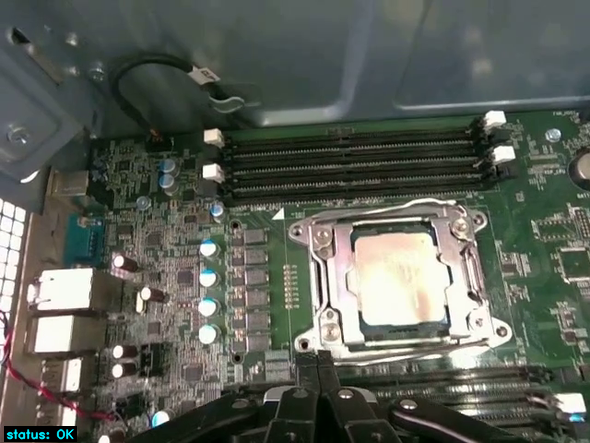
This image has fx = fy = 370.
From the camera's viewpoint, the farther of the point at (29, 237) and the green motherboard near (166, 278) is the green motherboard near (166, 278).
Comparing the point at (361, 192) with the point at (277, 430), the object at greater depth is the point at (361, 192).
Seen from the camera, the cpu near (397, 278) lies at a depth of 174 millimeters.
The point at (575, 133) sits 203 millimeters from the camera.
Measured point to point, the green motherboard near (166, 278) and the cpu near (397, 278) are 114 millimeters apart.
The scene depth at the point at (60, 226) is 175 millimeters.
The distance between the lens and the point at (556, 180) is 195 millimeters.
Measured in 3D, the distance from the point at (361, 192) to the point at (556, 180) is 106 millimeters.
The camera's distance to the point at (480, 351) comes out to 169 millimeters.
